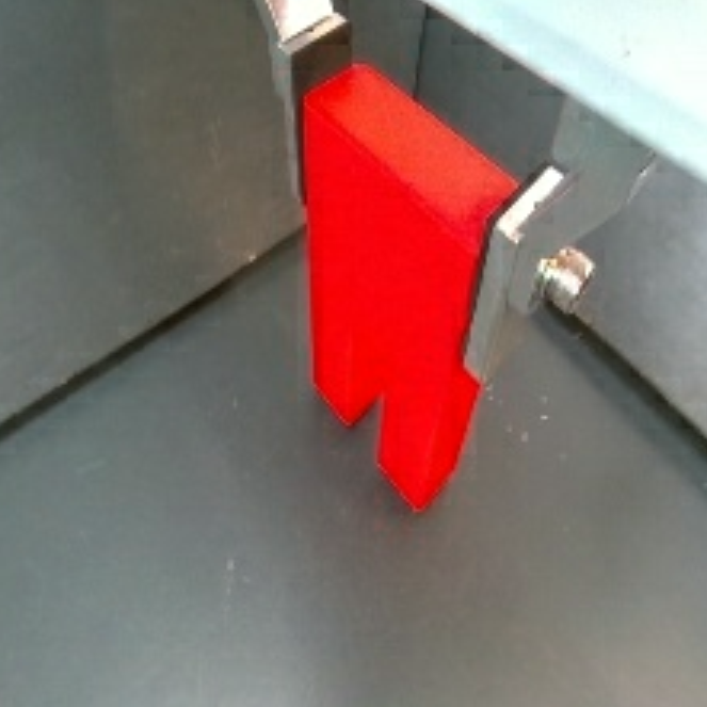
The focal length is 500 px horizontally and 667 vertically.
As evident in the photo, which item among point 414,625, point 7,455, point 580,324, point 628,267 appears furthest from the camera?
point 580,324

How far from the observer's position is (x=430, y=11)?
11.20 inches

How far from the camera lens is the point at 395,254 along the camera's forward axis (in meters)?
0.14

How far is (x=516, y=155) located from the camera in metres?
0.25

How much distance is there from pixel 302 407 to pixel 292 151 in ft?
0.29

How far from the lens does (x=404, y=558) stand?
18.9 centimetres

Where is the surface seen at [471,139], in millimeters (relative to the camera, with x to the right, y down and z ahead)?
(64, -86, 268)

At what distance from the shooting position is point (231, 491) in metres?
0.20

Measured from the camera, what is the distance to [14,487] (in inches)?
7.67

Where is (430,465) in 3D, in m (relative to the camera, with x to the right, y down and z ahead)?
(0.027, 0.029, 0.174)

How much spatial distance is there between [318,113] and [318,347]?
3.08 inches

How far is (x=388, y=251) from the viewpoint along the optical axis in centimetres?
14.0

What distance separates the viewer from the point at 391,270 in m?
0.14

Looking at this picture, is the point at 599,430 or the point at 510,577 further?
the point at 599,430

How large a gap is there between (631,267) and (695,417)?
0.183ft

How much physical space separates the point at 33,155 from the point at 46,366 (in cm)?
6.3

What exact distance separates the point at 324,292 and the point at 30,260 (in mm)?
120

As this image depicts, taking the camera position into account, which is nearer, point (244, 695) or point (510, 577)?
point (244, 695)

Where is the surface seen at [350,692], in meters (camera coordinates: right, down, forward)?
(-0.001, 0.085, 0.167)

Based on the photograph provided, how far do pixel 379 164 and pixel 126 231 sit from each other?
135mm

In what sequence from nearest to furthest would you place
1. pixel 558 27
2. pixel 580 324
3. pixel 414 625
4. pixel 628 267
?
pixel 558 27 → pixel 414 625 → pixel 628 267 → pixel 580 324

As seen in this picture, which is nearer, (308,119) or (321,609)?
(308,119)

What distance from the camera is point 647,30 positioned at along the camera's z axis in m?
0.06
